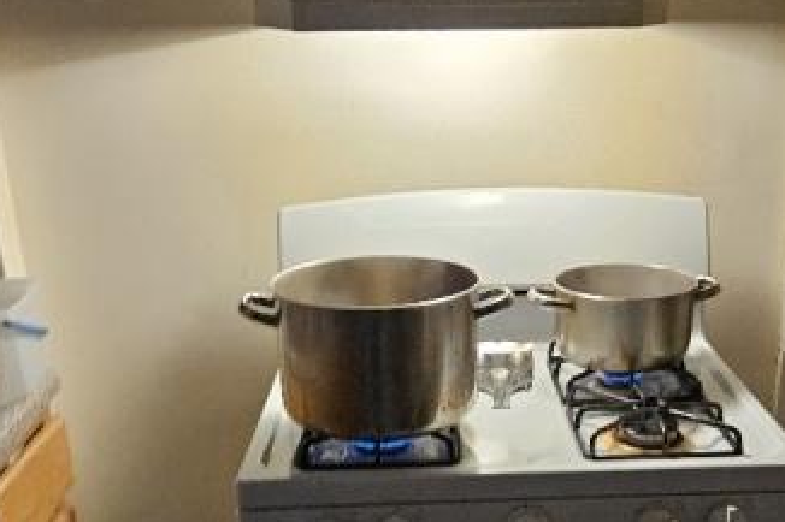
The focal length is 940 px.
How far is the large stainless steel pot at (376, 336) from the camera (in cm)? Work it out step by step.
Opposite edges: (238, 305), (510, 305)
True size ~ 33.0 cm
Size in the image = 510 - 238 = 272 px
Distance = focal length * true size / size in the image = 940 * 33.0 / 272 = 114.0 cm
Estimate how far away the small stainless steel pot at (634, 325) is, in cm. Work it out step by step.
Opposite edges: (527, 293), (718, 293)
True size ~ 27.2 cm
Size in the image = 718 - 527 = 191 px
Distance = focal length * true size / size in the image = 940 * 27.2 / 191 = 133.9 cm
